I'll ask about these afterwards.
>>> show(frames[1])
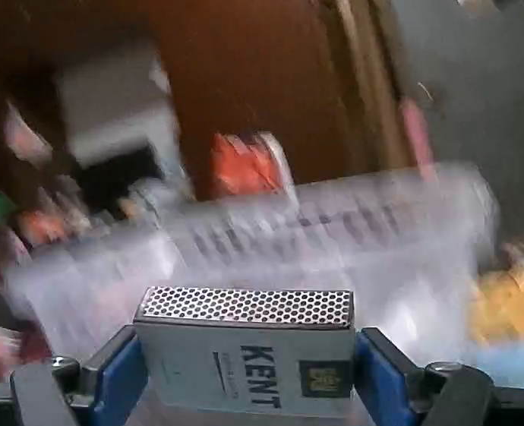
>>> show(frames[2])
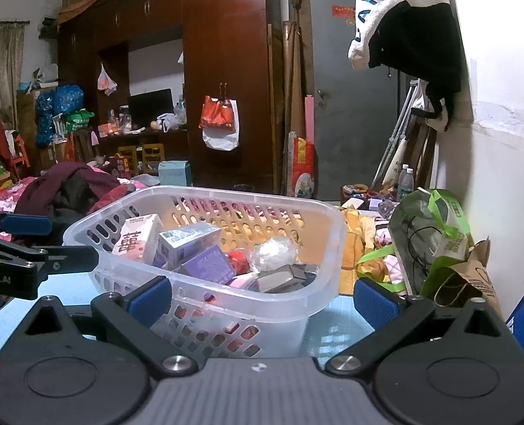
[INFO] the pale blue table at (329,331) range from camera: 31 centimeters
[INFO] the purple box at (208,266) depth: 29 centimeters
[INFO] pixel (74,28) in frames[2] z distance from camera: 236 centimeters
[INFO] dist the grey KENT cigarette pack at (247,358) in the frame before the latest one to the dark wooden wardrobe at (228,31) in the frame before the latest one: 257 centimeters
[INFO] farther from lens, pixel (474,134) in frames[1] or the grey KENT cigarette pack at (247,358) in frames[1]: pixel (474,134) in frames[1]
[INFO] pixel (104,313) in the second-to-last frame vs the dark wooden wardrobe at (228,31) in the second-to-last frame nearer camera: pixel (104,313) in the second-to-last frame
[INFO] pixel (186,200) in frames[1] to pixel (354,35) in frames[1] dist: 117 centimeters
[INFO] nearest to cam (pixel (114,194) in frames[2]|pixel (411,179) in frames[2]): pixel (114,194) in frames[2]
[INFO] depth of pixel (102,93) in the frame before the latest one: 338 centimeters
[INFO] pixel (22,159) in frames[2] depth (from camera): 248 centimeters
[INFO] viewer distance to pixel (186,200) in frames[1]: 284 centimeters
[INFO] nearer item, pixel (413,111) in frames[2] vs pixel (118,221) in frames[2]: pixel (118,221) in frames[2]
